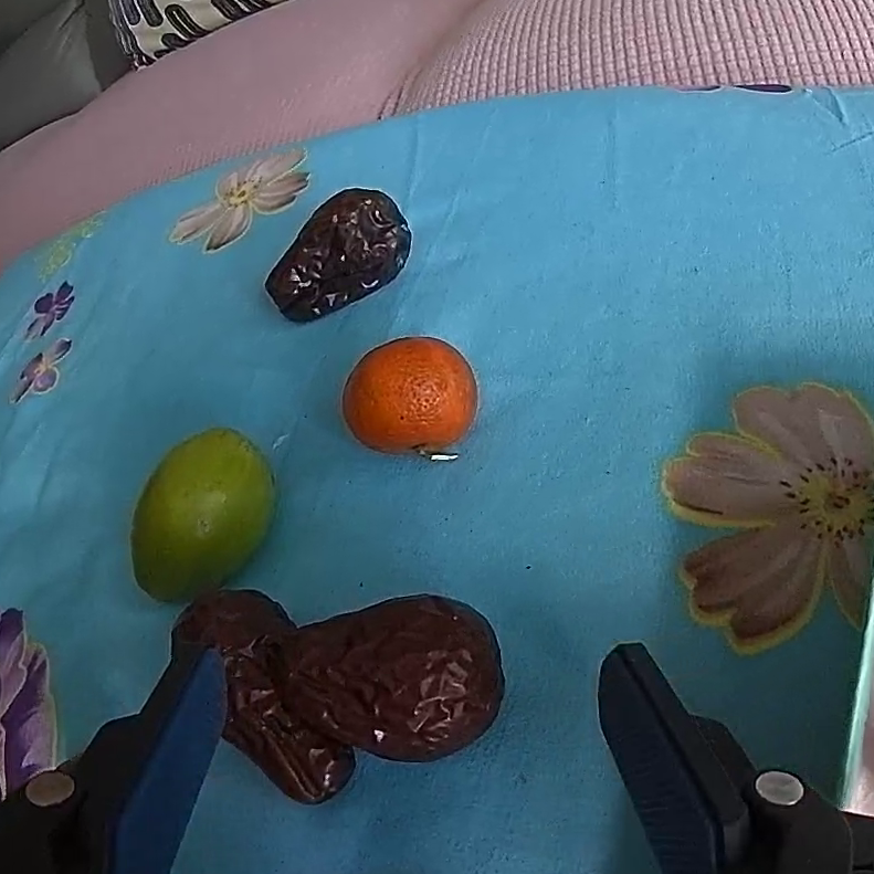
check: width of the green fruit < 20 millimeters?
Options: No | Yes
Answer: No
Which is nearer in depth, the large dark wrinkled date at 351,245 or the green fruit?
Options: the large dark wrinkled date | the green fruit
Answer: the green fruit
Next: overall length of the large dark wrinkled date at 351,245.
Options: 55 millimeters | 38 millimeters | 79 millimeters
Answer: 55 millimeters
